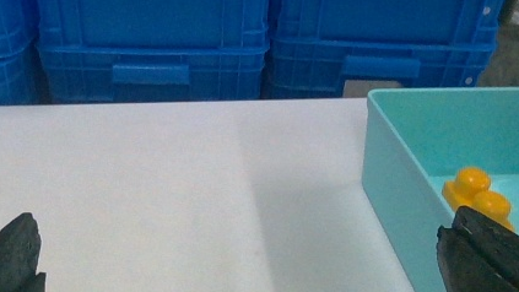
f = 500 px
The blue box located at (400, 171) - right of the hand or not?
Yes.

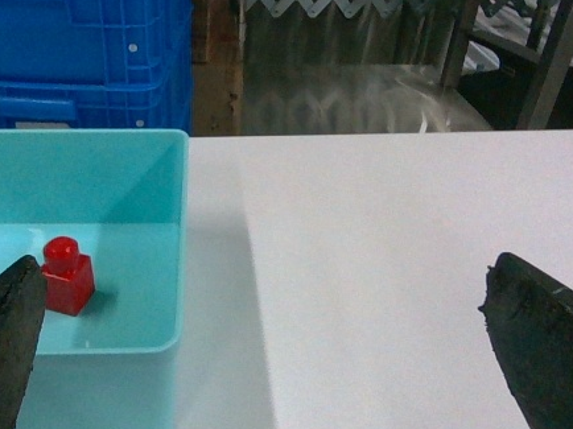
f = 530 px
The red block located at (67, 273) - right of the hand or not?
No.

